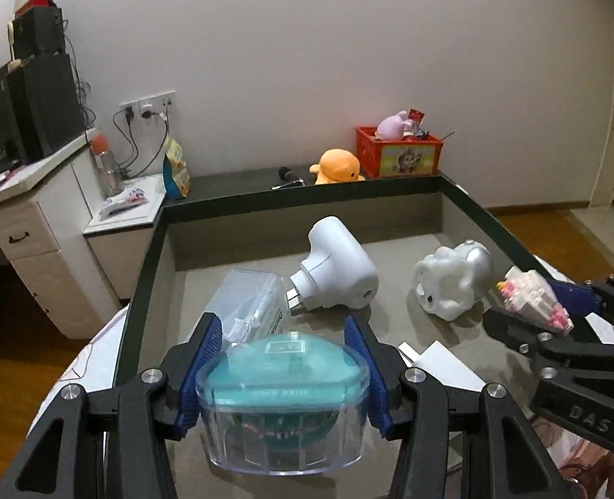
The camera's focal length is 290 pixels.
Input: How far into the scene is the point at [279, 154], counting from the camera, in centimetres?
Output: 119.2 cm
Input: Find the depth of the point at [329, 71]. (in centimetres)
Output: 100.7 cm
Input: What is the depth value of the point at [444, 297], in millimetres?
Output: 183 mm
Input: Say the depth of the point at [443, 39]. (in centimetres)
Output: 95.7 cm
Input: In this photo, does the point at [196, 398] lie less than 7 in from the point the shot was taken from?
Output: yes
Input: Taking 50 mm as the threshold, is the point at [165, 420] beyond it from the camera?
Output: yes
